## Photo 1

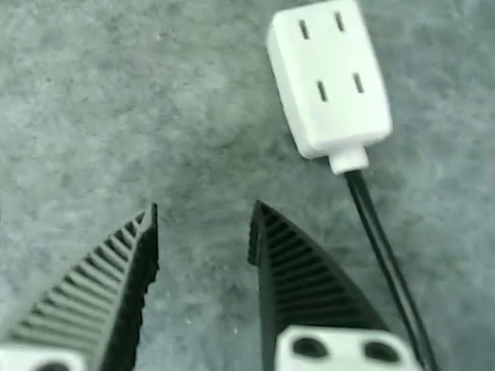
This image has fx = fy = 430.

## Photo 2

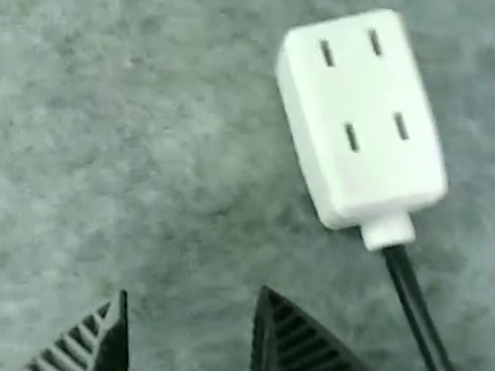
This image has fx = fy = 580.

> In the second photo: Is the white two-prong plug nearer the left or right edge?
Right
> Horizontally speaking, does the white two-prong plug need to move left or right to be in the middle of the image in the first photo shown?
Left
